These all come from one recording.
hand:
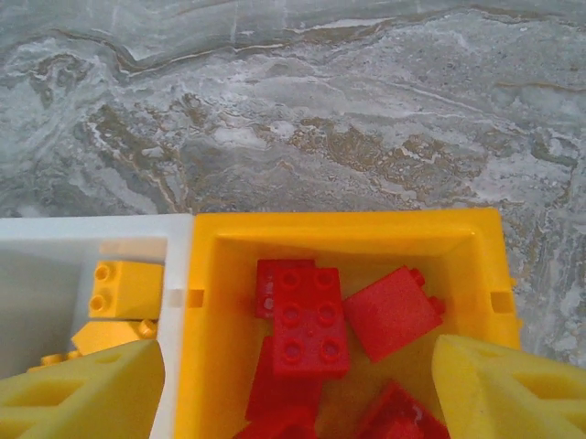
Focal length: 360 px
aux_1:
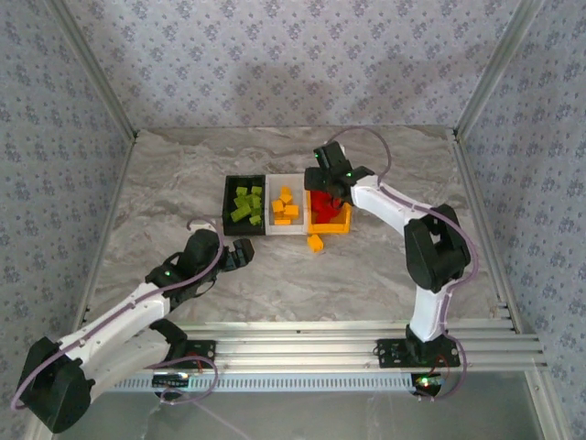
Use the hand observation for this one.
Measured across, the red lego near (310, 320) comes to 1.2 inches.
